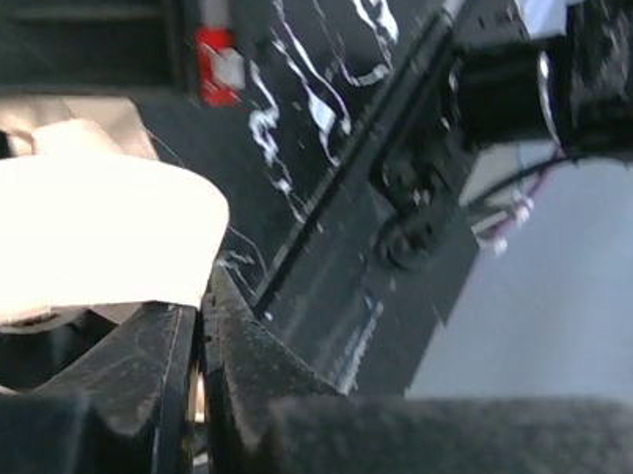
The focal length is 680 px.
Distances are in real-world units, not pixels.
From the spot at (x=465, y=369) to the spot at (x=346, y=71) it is 0.209 m.
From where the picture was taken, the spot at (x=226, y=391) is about 0.078 m away.
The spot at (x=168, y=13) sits 0.166 m from the camera.
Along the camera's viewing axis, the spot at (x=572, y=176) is 0.577 m out.
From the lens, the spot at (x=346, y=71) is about 0.354 m away.
